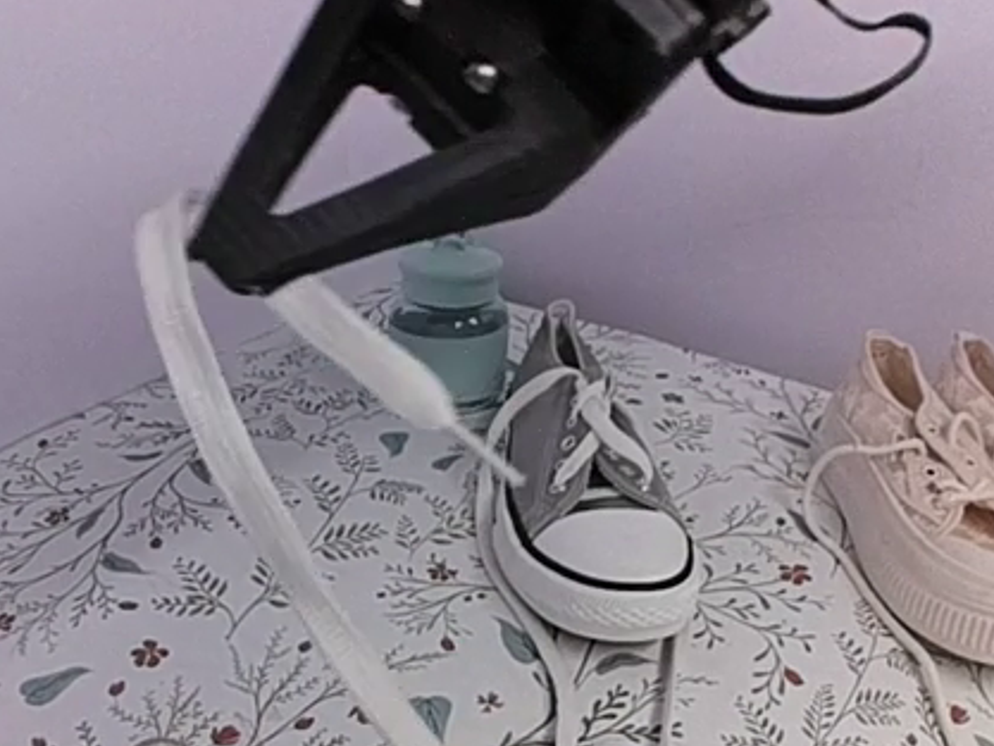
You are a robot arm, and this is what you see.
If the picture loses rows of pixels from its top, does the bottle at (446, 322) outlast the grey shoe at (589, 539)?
no
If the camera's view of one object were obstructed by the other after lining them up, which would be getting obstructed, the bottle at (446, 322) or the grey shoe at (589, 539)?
the bottle
